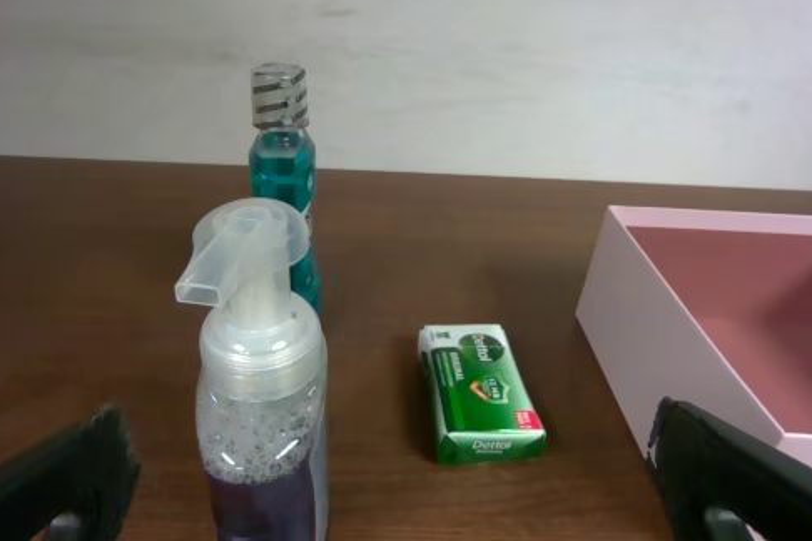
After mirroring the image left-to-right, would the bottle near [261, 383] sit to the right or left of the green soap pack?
Right
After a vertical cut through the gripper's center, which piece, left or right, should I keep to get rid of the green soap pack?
Left
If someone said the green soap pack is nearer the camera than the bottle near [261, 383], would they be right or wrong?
Wrong
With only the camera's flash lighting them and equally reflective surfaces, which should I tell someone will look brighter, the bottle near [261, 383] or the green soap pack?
The bottle
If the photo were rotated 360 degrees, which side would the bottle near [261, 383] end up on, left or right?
Left
